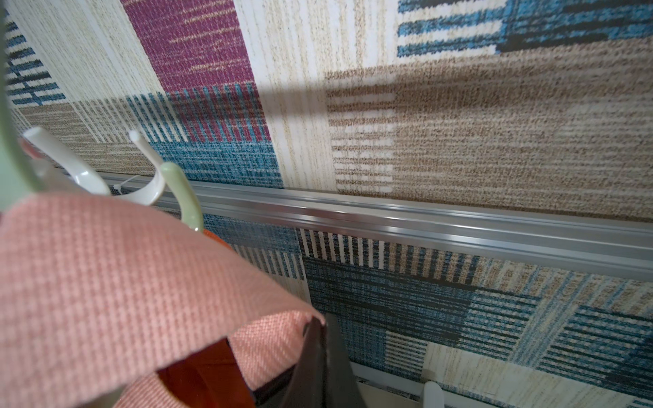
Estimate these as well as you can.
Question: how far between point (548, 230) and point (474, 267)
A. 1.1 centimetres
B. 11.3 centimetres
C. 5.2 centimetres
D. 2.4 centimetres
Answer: B

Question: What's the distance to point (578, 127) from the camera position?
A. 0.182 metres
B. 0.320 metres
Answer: A

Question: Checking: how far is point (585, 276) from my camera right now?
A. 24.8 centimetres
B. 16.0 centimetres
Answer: A

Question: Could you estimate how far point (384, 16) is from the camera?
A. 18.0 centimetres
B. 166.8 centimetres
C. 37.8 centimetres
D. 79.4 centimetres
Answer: A

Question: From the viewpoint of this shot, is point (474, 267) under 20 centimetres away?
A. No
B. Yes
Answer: A

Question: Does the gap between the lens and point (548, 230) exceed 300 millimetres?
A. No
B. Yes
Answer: A

